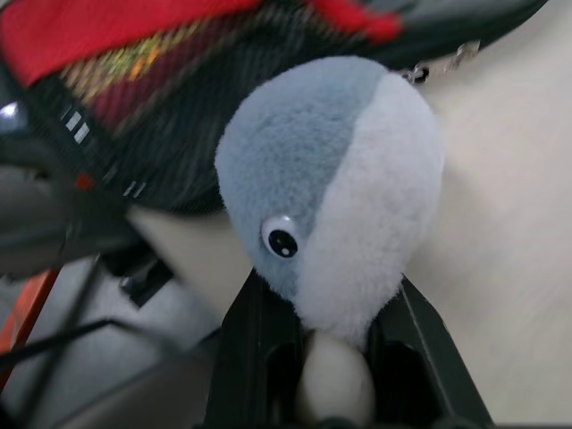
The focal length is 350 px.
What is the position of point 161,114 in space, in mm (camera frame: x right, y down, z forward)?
(-49, -40, 140)

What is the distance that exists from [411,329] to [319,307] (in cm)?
1.7

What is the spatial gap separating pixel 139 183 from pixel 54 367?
1.018 m

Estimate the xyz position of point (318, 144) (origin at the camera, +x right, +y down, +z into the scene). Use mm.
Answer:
(6, -12, 61)

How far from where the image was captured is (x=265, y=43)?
0.469ft

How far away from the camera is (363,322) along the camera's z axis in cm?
6.4

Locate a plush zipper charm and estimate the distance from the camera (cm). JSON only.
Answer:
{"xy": [335, 191], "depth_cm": 6.0}

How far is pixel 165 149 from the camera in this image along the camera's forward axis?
5.52 inches

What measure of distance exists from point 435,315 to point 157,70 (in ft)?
0.435

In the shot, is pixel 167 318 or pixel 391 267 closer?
pixel 391 267

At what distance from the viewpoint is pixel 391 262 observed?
61mm

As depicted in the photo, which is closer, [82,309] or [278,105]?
[278,105]

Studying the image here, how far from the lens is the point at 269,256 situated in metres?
0.065

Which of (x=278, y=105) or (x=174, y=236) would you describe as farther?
(x=174, y=236)

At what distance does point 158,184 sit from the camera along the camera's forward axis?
0.142 metres

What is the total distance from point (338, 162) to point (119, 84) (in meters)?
0.117

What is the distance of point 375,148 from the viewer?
2.37 inches

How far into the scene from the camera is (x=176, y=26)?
14.0 centimetres
